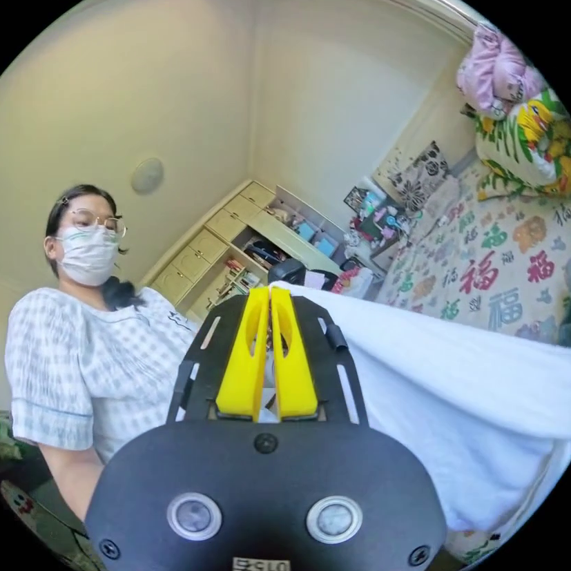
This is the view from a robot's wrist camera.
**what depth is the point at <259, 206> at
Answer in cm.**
320.9

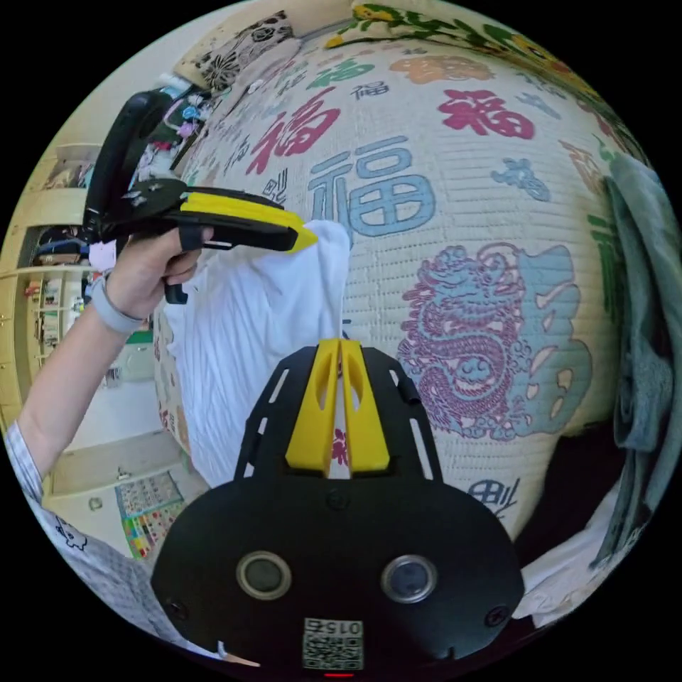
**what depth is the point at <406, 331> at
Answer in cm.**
14.9

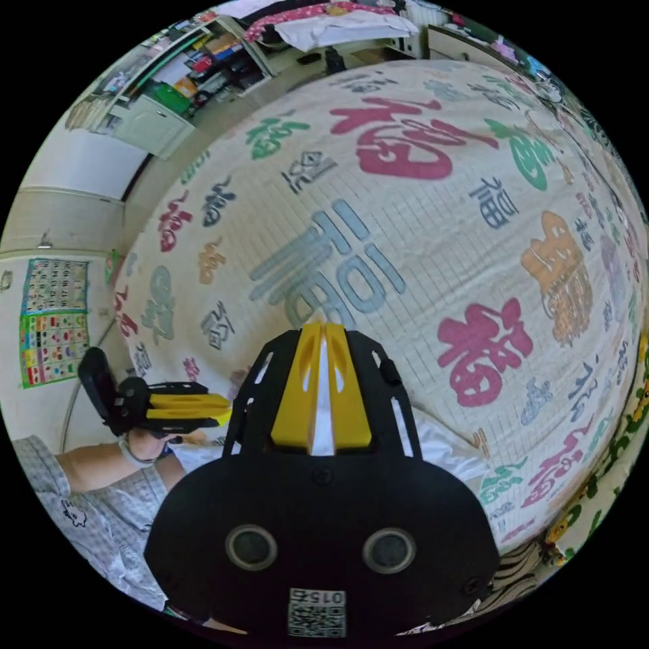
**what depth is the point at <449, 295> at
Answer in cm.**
15.2

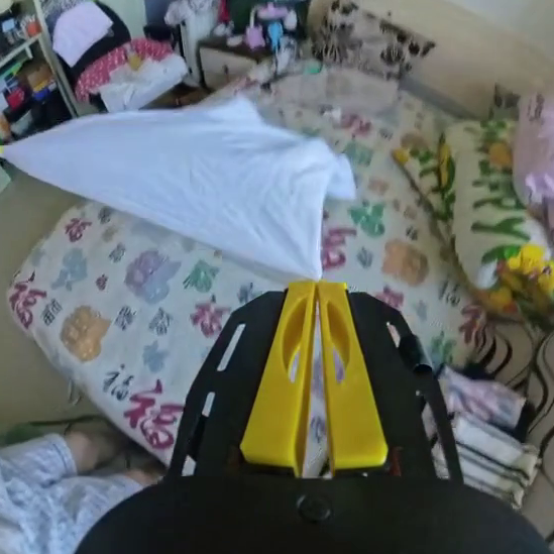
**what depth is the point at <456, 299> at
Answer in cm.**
79.3

